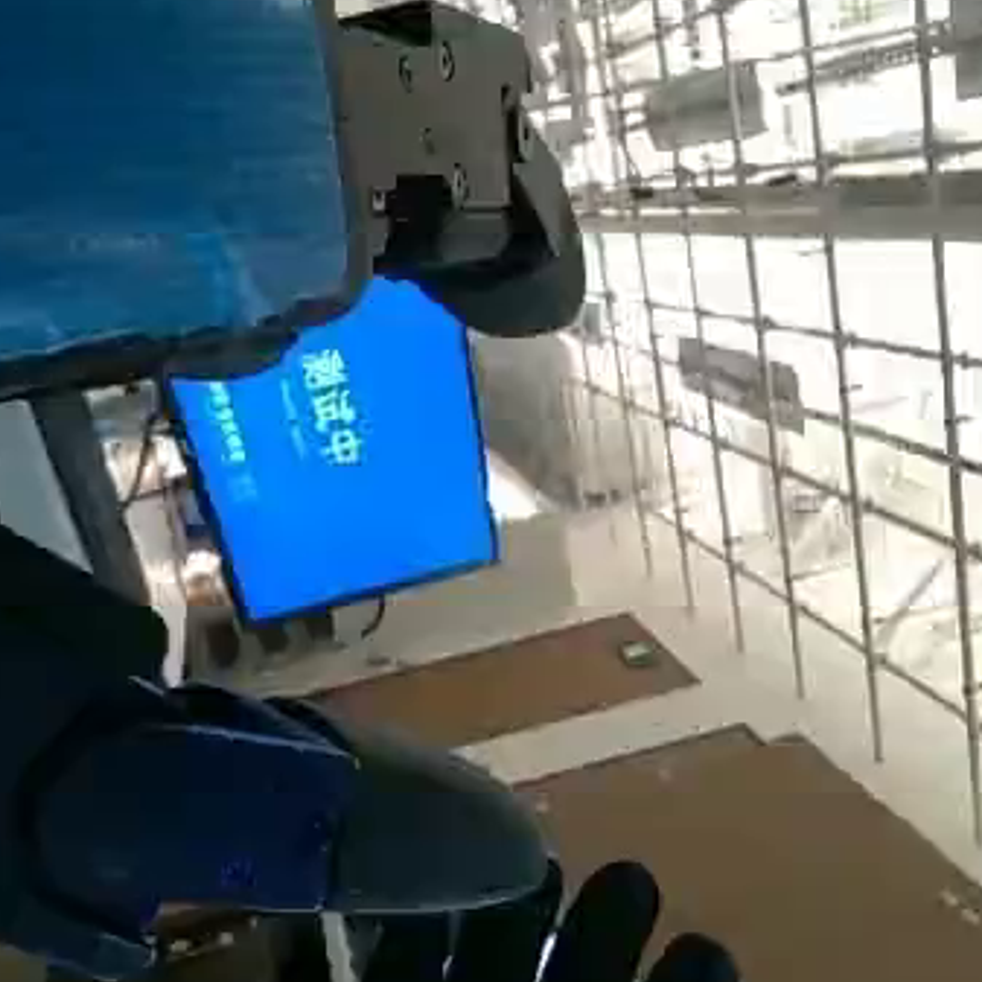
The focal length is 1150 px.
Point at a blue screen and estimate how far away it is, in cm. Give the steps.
Location: (330, 461)
Endpoints: (194, 488), (475, 411)
Span in pixels = sqrt((475 - 194)^2 + (488 - 411)^2) = 291 px
Physical span: about 34.0 cm
Distance from the camera = focal length * physical span / span in pixels = 1150 * 34.0 / 291 = 134.4 cm
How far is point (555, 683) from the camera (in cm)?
449.9
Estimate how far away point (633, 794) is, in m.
3.570
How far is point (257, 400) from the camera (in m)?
1.279
